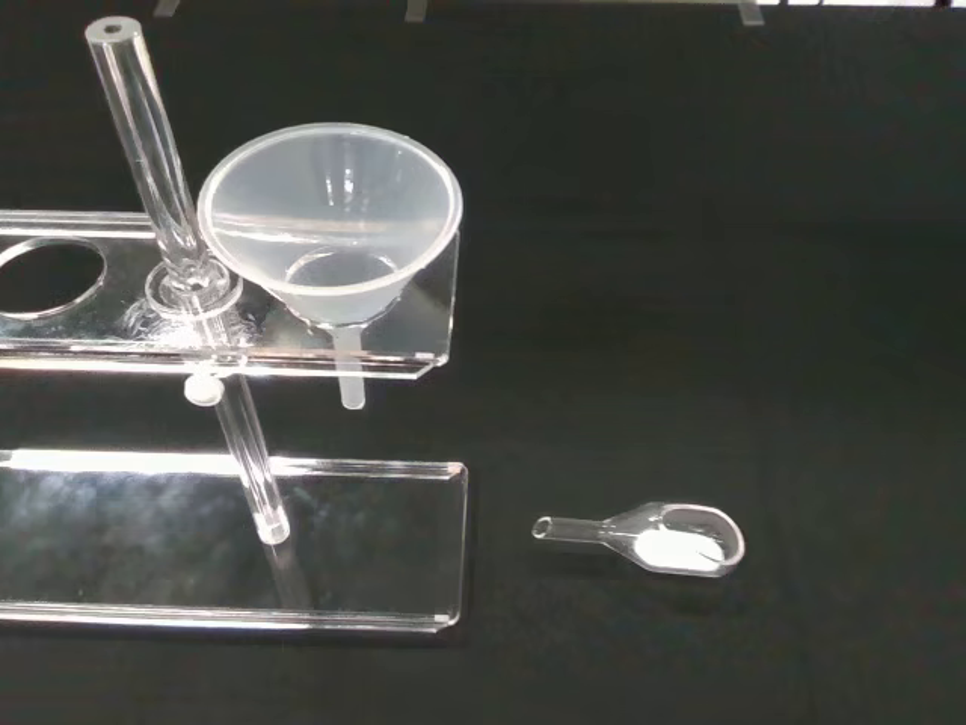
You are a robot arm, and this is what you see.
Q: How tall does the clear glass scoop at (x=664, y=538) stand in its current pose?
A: Its top is 21 mm up.
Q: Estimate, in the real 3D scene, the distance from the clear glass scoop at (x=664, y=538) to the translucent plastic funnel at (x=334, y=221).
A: 242 mm or so.
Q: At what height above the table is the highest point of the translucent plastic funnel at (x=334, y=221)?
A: It reaches 225 mm.
